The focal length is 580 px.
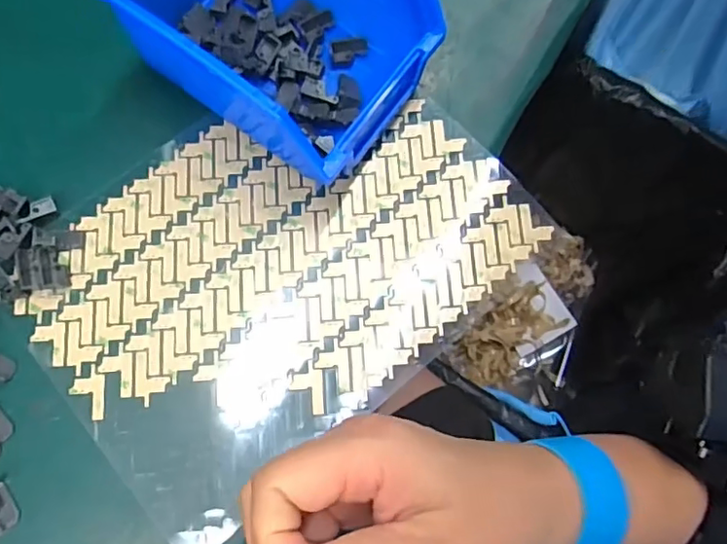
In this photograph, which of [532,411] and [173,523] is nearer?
[173,523]

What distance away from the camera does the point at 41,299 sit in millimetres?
292

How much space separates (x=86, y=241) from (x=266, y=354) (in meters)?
0.112

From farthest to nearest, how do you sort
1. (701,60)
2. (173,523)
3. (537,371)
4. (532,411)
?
(537,371) → (701,60) → (532,411) → (173,523)

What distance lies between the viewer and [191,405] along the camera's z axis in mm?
287

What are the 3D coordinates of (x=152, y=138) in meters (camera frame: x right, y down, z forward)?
(-0.117, -0.074, 0.321)

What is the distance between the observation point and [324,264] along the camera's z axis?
1.013 feet

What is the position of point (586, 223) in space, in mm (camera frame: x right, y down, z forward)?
(276, -60, 738)

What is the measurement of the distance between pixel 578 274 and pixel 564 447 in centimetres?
52.7

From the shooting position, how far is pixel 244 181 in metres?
0.317

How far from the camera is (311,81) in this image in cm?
31.8

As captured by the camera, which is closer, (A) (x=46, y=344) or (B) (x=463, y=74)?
(A) (x=46, y=344)

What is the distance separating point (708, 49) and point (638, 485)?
1.370 ft

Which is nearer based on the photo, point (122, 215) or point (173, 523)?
point (173, 523)

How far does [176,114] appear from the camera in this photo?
1.064 feet

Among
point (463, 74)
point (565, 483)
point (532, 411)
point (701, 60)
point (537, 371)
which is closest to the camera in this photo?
point (565, 483)

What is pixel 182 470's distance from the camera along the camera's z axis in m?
0.280

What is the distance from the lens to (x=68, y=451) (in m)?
0.278

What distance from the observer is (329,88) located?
1.062 feet

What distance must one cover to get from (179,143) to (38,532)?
0.681 feet

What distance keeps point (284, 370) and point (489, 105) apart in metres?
0.185

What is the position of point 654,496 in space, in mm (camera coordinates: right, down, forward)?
(109, 84, 221)

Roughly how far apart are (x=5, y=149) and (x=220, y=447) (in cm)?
20.1
